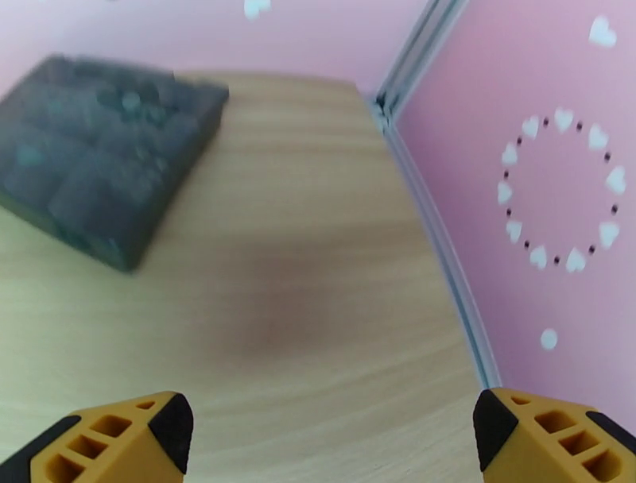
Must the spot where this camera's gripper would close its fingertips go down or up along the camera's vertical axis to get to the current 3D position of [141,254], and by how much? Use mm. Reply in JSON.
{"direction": "up", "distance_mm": 45}

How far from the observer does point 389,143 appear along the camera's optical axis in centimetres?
47.8

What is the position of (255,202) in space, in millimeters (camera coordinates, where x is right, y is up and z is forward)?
(-68, 44, 307)

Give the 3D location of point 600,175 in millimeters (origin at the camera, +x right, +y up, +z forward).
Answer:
(260, 71, 229)

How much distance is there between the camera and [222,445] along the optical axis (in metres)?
0.195

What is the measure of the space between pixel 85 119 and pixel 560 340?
0.513m

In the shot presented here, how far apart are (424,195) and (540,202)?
174mm

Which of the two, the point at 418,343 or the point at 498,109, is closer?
the point at 418,343

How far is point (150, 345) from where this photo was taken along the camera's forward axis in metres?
0.213

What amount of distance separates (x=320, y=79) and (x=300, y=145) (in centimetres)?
16.5

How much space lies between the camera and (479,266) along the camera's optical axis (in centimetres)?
38.1

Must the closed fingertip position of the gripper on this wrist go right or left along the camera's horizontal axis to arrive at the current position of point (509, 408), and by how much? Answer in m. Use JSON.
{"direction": "right", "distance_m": 0.046}

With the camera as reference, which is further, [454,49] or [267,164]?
[454,49]

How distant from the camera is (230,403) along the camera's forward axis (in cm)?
21.3

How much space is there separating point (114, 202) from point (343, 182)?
23.3 cm

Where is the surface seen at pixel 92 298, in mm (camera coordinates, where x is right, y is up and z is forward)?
(-187, -38, 211)

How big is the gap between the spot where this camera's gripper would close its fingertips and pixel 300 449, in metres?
0.155

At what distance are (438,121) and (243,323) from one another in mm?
372

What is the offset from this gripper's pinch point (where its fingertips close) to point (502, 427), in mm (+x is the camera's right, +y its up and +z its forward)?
(45, 0, -18)

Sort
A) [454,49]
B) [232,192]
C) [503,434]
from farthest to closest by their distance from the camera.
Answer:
[454,49] → [232,192] → [503,434]

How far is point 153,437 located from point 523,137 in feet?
1.310

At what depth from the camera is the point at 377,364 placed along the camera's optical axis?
265mm

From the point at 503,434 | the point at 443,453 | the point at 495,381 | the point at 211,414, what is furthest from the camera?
the point at 495,381

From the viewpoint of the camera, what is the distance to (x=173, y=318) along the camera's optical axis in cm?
23.0

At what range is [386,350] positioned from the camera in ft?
0.898

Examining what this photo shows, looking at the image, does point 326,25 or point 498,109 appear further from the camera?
point 326,25

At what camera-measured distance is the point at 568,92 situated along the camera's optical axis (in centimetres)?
24.3
